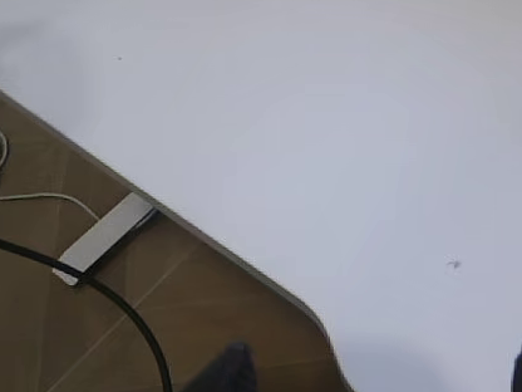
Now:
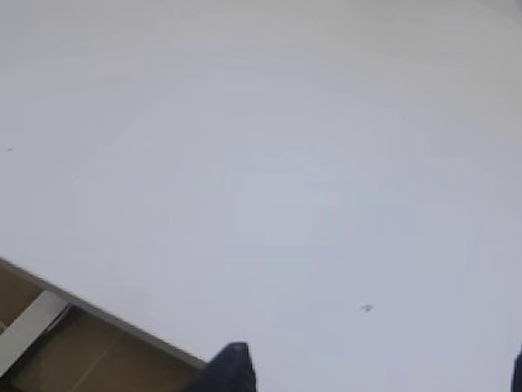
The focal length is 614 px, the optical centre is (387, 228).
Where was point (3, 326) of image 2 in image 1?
[96, 217]
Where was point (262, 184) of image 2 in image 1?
[359, 121]
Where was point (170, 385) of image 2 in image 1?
[242, 294]
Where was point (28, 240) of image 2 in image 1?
[133, 153]
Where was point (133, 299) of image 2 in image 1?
[227, 223]
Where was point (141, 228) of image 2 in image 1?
[238, 153]
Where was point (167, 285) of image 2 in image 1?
[259, 214]
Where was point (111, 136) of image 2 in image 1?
[216, 55]
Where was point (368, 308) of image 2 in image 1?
[453, 263]
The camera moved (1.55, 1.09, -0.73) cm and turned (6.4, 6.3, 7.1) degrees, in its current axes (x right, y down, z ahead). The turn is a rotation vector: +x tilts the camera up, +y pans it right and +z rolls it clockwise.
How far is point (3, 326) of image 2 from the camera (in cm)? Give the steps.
Same point in image 1: (96, 217)
Lens distortion: small
Corrected for the turn = (96, 217) rotated by (-6.4, -6.3, -7.1) degrees = (11, 330)
Disparity in x = 11 − 3 = 8 px, too small to triangulate
Depth ≈ 113.4 cm
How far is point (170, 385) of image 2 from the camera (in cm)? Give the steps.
Same point in image 1: (242, 294)
Lens distortion: small
Corrected for the turn = (242, 294) rotated by (-6.4, -6.3, -7.1) degrees = (179, 391)
Disparity in x = 179 − 170 = 9 px, too small to triangulate
Depth ≈ 106.3 cm
